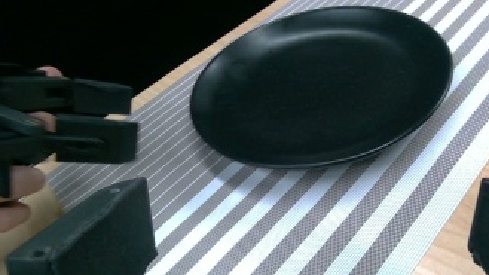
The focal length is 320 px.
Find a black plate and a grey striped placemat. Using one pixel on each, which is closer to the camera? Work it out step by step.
Black plate: pixel (326, 79), depth ≈ 28.5 cm
Grey striped placemat: pixel (355, 235), depth ≈ 19.3 cm
Compare the depths: 19.3 < 28.5
Closer to the camera: grey striped placemat
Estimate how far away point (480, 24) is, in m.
0.299
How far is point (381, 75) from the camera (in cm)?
27.1
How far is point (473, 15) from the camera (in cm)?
31.1
